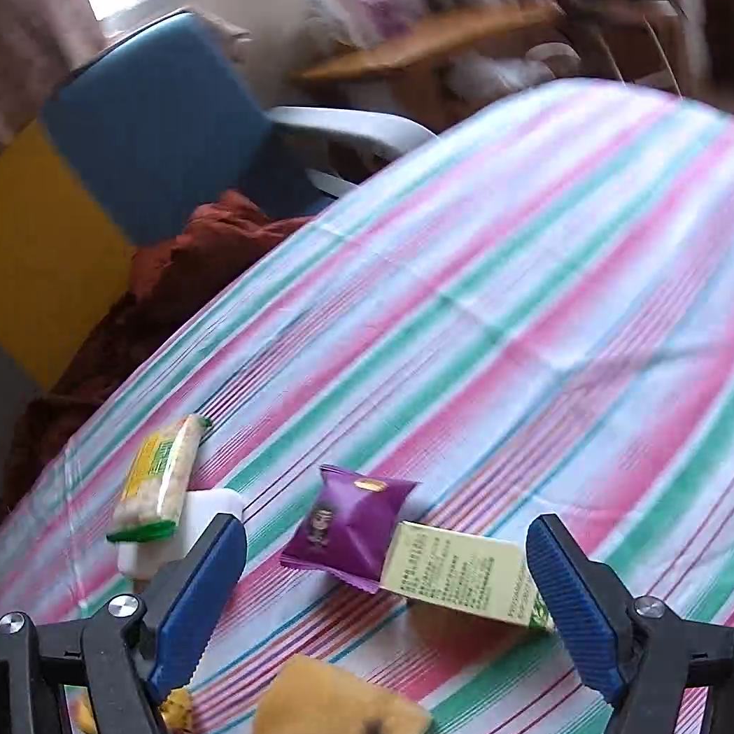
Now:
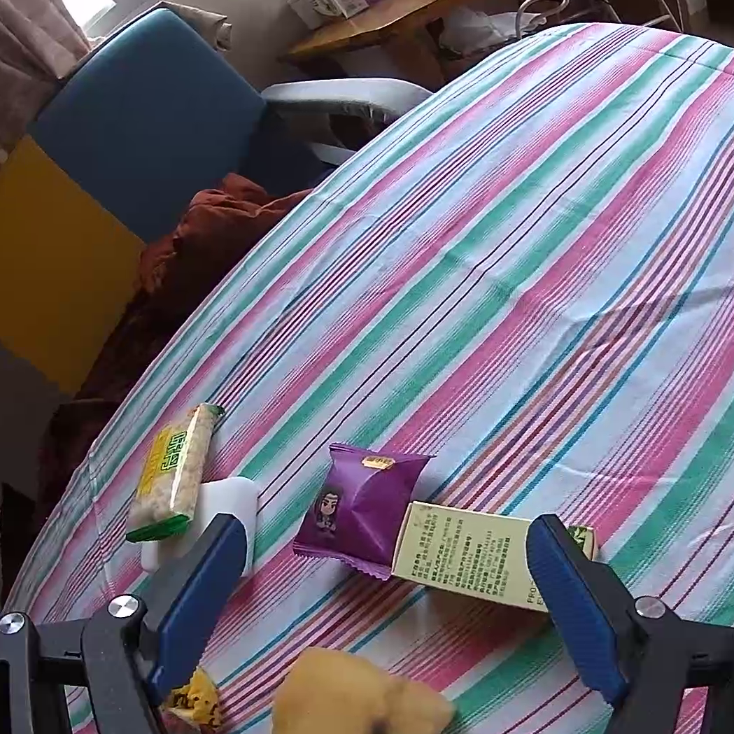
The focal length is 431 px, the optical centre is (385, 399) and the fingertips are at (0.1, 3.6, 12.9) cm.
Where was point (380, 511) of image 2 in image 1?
[371, 529]
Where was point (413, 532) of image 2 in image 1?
[402, 550]
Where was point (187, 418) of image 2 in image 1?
[176, 427]
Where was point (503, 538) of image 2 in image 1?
[487, 558]
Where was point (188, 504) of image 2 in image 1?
[174, 511]
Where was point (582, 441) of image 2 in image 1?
[559, 477]
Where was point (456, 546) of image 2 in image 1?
[443, 563]
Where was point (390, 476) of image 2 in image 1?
[380, 498]
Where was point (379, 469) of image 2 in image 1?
[371, 490]
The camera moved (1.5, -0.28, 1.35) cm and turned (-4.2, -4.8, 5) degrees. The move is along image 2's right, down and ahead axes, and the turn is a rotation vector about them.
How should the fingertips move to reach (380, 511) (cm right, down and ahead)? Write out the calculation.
In image 1: (371, 529)
Lens distortion: small
Corrected for the turn = (371, 529) rotated by (4.2, 4.8, -5) degrees = (417, 495)
Parallax in x = 417 - 380 = 37 px
Pixels from centre = 417 - 385 = 32 px
Depth = (focal length × move right - pixels from centre × move ahead) / parallax = (431 × 1.5 - 32 × 1.35) / 37 = (646.5 - 43.2) / 37 = 603.3 / 37 = 16.3 cm
Right of the camera = (x - centre x) × depth / focal length = (380 - 385) × 16.3 / 431 = -0.2 cm
Down from the camera = (y - centre y) × depth / focal length = (511 - 399) × 16.3 / 431 = 4.2 cm
Offset = (right, down, depth) - fingertips = (-0.2, 4.2, 16.3) - (0.1, 3.6, 12.9) = (-0.3, 0.6, 3.4) cm
Is that point where the fingertips would close? no
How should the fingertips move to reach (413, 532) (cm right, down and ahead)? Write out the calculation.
In image 1: (402, 550)
Lens distortion: small
Corrected for the turn = (402, 550) rotated by (4.2, 4.8, -5) degrees = (449, 513)
Parallax in x = 449 - 413 = 36 px
Pixels from centre = 449 - 385 = 64 px
Depth = (focal length × move right - pixels from centre × move ahead) / parallax = (431 × 1.5 - 64 × 1.35) / 36 = (646.5 - 86.4) / 36 = 560.1 / 36 = 15.6 cm
Right of the camera ≈ 1.0 cm
Down from the camera ≈ 5.0 cm
Offset = (right, down, depth) - fingertips = (1.0, 5.0, 15.6) - (0.1, 3.6, 12.9) = (0.9, 1.4, 2.7) cm
Is that point where the fingertips would close? no
